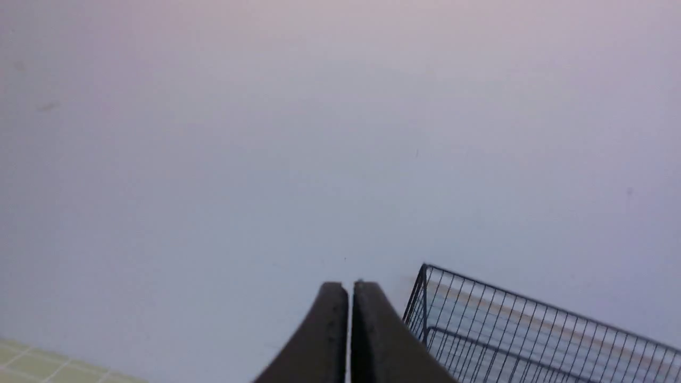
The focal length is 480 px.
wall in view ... True.
